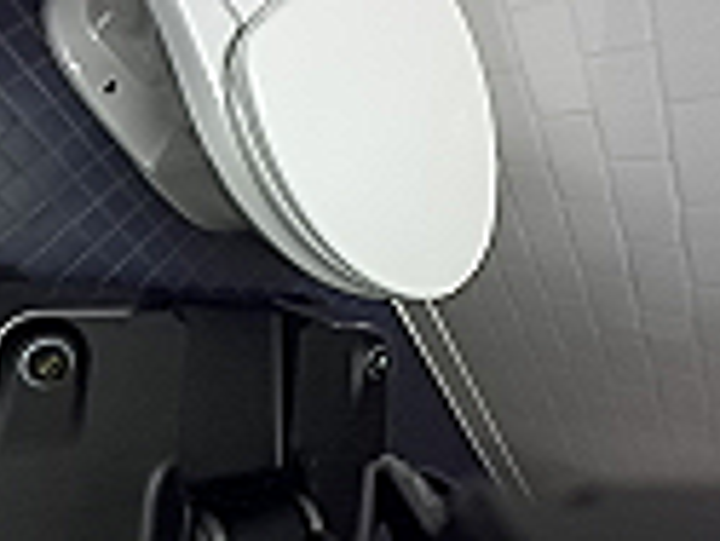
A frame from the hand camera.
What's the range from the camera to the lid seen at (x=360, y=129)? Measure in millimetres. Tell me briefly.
559 millimeters.
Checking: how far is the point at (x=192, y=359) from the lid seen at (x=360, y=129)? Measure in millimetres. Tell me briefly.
Straight line: 396 millimeters.
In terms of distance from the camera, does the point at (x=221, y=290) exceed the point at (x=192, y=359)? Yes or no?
yes
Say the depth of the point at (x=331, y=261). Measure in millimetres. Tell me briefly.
Roughly 573 millimeters from the viewpoint.
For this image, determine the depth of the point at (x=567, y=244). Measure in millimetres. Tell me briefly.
It's roughly 924 millimeters from the lens.
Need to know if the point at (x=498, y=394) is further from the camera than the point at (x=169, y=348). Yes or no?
yes
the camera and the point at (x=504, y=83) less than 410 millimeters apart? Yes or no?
no
